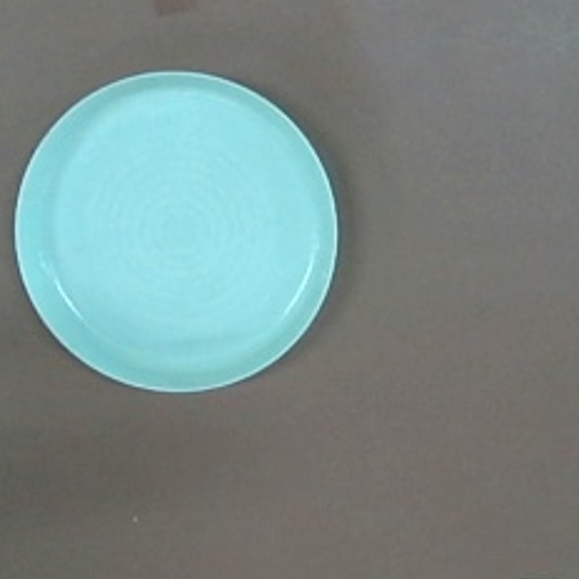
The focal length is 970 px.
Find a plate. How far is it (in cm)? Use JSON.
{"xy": [175, 200], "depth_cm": 56.3}
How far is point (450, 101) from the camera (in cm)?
55.7
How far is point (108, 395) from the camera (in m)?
0.580
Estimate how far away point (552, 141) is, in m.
0.558
